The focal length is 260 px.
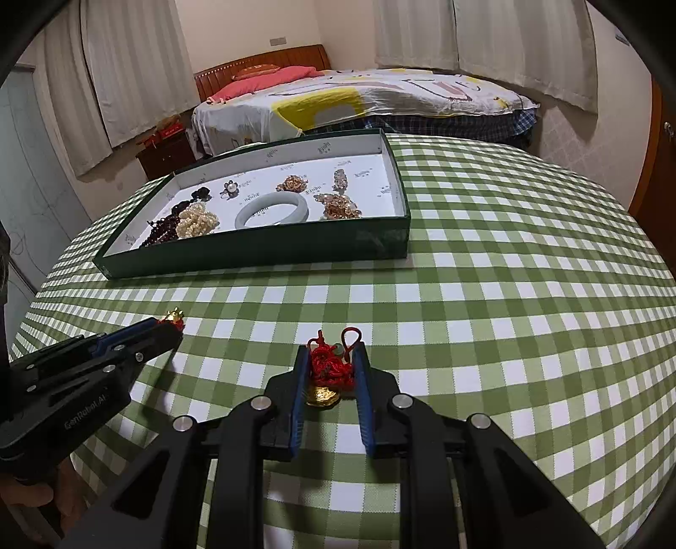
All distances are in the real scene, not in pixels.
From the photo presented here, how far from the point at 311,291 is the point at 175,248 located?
119 millimetres

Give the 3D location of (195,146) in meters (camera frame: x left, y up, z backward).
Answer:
(1.267, 1.356, -1.928)

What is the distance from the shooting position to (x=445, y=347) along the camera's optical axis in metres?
0.128

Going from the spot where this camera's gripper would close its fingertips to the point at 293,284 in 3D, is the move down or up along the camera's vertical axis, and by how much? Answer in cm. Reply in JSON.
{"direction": "up", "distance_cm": 4.0}

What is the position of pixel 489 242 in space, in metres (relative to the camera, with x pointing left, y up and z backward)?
(-0.126, 0.038, -0.174)

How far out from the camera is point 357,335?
14.2 cm

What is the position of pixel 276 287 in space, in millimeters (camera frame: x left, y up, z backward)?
(36, 2, -176)

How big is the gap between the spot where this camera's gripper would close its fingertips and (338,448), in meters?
0.045

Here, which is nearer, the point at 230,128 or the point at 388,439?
the point at 388,439

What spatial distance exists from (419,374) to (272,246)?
12.4cm

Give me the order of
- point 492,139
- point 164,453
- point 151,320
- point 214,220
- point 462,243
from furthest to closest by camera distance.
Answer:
point 492,139 > point 214,220 > point 462,243 > point 151,320 > point 164,453

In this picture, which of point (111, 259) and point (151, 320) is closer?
point (151, 320)

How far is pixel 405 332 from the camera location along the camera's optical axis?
13.8cm

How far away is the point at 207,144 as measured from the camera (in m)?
1.498

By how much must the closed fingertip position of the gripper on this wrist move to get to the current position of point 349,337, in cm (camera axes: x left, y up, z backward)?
(-1.0, 1.0, -1.3)

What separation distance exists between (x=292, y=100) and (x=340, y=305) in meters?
0.526

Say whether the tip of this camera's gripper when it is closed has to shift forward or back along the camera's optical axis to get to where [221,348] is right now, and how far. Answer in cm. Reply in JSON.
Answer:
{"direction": "forward", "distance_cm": 2.1}

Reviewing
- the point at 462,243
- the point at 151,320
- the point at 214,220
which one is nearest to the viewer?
the point at 151,320

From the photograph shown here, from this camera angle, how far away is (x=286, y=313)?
0.524ft

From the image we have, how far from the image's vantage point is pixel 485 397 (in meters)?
0.105

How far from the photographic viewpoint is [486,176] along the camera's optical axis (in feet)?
0.802

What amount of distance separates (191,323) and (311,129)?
50.9 centimetres

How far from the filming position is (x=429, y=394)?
0.113 m

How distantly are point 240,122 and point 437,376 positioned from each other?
2.645 ft

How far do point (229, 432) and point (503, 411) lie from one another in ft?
0.400

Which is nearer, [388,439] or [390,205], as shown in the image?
[388,439]

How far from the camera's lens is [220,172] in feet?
1.112
